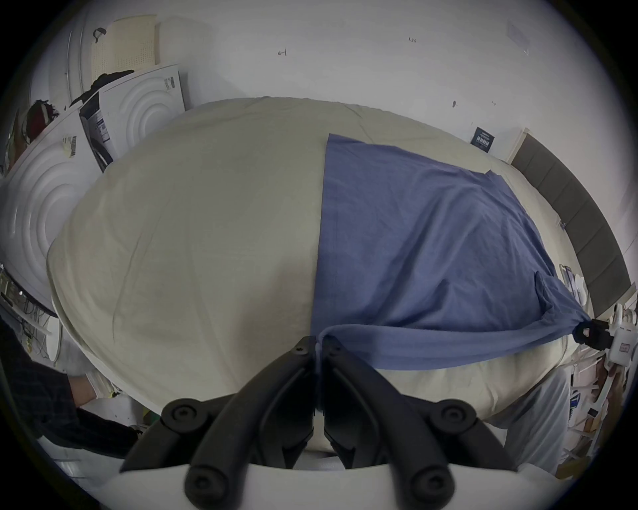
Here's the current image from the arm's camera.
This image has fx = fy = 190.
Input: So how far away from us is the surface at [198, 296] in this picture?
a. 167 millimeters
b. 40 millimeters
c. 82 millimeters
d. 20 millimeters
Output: a.
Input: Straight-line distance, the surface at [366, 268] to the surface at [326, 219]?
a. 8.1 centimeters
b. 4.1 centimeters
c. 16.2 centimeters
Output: a.
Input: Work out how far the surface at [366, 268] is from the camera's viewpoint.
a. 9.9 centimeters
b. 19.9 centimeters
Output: b.
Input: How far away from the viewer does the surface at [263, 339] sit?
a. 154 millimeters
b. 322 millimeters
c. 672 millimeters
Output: a.
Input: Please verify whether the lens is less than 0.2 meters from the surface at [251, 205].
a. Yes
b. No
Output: b.
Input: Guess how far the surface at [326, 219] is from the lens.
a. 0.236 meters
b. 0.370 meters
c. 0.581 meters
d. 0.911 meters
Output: a.
